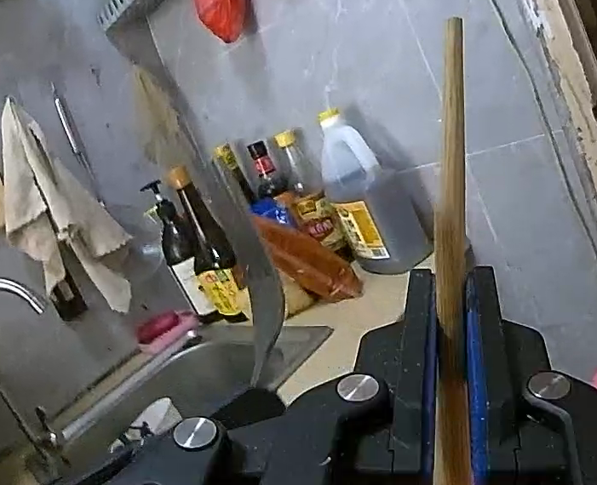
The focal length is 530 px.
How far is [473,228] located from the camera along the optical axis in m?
0.748

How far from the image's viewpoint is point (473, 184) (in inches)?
28.05

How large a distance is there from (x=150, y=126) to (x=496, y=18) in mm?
703

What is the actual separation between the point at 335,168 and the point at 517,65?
0.303 metres

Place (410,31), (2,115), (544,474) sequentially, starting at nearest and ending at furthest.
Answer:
(544,474) < (410,31) < (2,115)

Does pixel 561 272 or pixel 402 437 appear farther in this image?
pixel 561 272

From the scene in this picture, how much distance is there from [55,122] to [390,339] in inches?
37.57

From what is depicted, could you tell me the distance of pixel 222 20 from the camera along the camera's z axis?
30.97 inches

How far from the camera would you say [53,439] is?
691 millimetres

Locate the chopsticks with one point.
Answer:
[453, 191]

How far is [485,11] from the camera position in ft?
1.908

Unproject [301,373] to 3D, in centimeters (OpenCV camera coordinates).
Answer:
(-0.2, 15.7, 61.6)

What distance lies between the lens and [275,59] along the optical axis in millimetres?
840

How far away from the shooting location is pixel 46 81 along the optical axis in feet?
2.893

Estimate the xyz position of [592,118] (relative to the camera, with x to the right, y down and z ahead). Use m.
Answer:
(0.365, -0.150, 0.568)

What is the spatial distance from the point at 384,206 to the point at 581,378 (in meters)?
0.438

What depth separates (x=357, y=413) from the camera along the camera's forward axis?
0.079 metres

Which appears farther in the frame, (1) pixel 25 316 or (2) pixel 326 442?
(1) pixel 25 316
